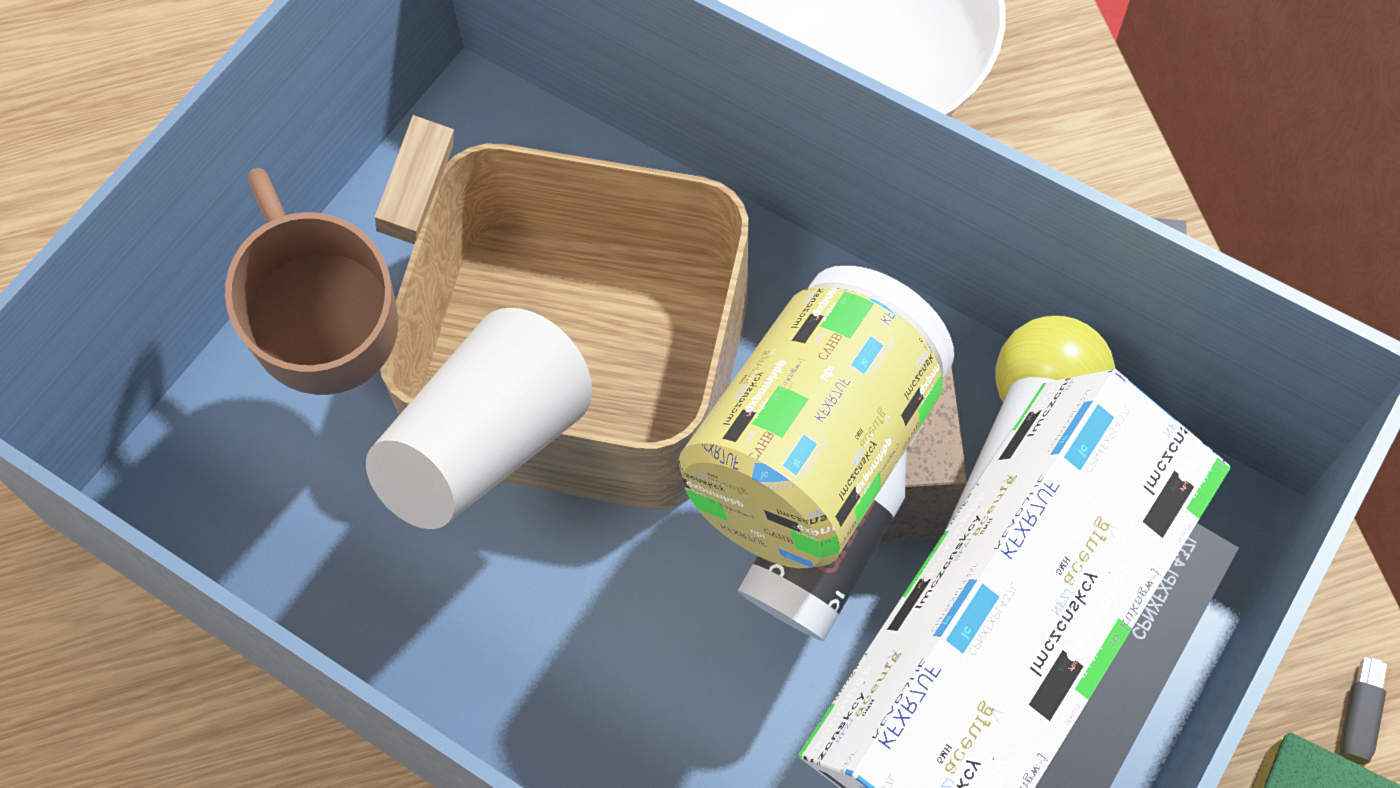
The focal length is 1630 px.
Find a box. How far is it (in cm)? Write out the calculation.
Location: (1022, 596)
Edges: (933, 549), (1108, 664)
Size in pixels = sqrt((1108 - 933)^2 + (664 - 549)^2) = 209 px
Real size: about 9.1 cm
Distance from the camera = focal length * real size / size in pixels = 1630 * 9.1 / 209 = 71.0 cm
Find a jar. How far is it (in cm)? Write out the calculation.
Location: (818, 417)
Edges: (733, 541), (911, 291)
Size in pixels = sqrt((911 - 733)^2 + (541 - 291)^2) = 307 px
Real size: about 14.3 cm
Distance from the camera = focal length * real size / size in pixels = 1630 * 14.3 / 307 = 75.9 cm
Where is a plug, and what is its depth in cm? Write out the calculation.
Location: (1364, 713)
Edges: (1354, 762), (1374, 659)
Size in pixels = sqrt((1374 - 1354)^2 + (762 - 659)^2) = 105 px
Real size: about 5.7 cm
Distance from the camera = focal length * real size / size in pixels = 1630 * 5.7 / 105 = 88.5 cm
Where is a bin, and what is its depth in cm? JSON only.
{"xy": [600, 285], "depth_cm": 98.1}
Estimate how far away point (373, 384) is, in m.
0.959
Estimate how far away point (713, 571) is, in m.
0.904
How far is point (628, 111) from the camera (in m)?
1.005
